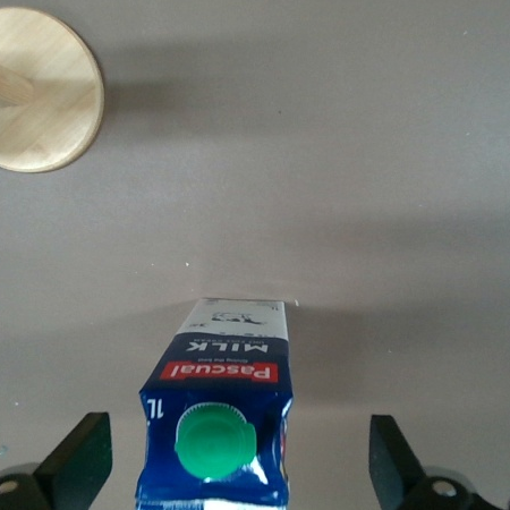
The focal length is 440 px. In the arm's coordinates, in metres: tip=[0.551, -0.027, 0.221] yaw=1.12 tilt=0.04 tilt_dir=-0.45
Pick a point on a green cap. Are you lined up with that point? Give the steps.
Green cap: at (214, 436)
Where the gripper would land: (245, 398)
Gap right in the image ≈ -0.013 m
Gap up in the image ≈ -0.012 m
Image right, in the arm's axes = (cos(yaw), sin(yaw)) = (cos(1.12), sin(1.12)) = (0.436, 0.900)
Image up, in the arm's axes = (-sin(yaw), cos(yaw)) = (-0.900, 0.436)
Move = gap right · image right + gap up · image up = -0.013 · (0.436, 0.900) + (-0.012) · (-0.900, 0.436) = (0.005, -0.017) m
Goal = tip + move = (0.551, -0.027) + (0.005, -0.017) = (0.556, -0.044) m
Distance to move = √(0.005² + (-0.017)²) = 0.018 m
Lined up (within 0.02 m)? 0.018 < 0.02, so yes
